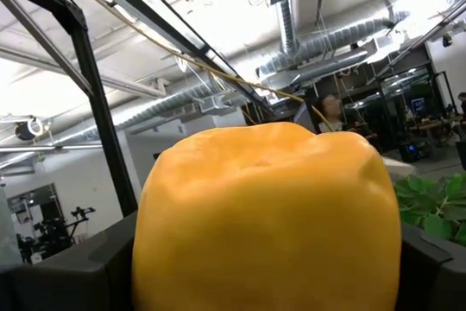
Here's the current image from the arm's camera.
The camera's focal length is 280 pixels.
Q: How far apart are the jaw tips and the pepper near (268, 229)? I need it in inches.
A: around 1.9in
